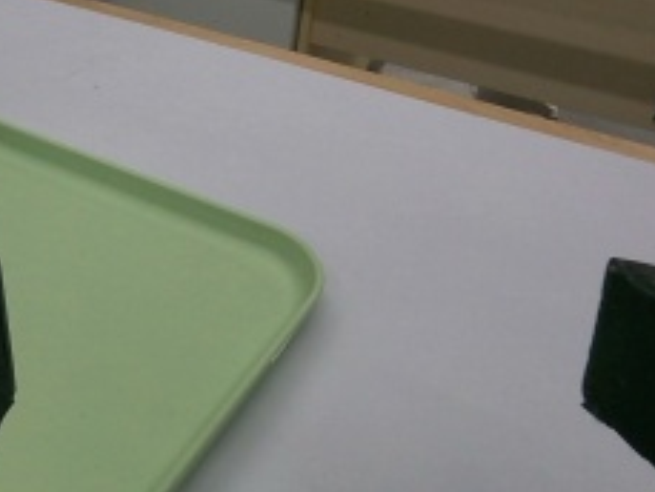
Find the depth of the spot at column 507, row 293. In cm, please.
Depth: 26cm.
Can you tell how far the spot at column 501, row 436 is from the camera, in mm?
The spot at column 501, row 436 sits about 199mm away.
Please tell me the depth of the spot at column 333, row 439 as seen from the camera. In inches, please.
The spot at column 333, row 439 sits about 7in away.
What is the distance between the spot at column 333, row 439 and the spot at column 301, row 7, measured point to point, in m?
My estimate is 1.43m.
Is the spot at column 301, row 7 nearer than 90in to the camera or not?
yep
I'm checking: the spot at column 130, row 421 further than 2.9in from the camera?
yep
